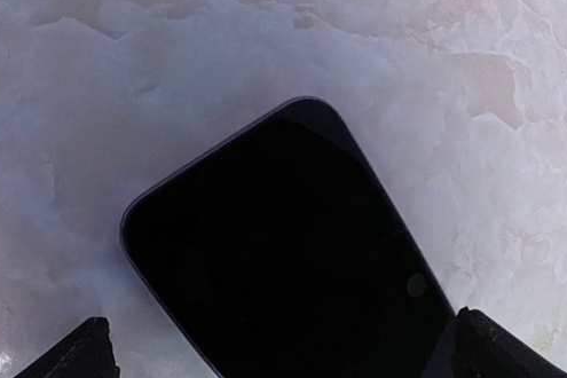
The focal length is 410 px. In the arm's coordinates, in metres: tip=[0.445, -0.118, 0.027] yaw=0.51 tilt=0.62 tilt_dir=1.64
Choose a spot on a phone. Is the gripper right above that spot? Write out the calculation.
Phone: pixel (275, 250)
Where the gripper would land: (266, 321)
Offset right in the picture ≈ 0.003 m
Offset up in the picture ≈ 0.021 m
Picture right, in the arm's axes = (cos(yaw), sin(yaw)) = (cos(0.51), sin(0.51)) = (0.873, 0.488)
Picture up, in the arm's axes = (-sin(yaw), cos(yaw)) = (-0.488, 0.873)
Move = offset right × picture right + offset up × picture up = 0.003 × (0.873, 0.488) + 0.021 × (-0.488, 0.873) = (-0.008, 0.020) m
Goal = tip + move = (0.445, -0.118) + (-0.008, 0.020) = (0.437, -0.098) m
Length of the move = √((-0.008)² + 0.020²) = 0.022 m
Lined up (within 0.02 m)? 0.022 ≥ 0.02, so no
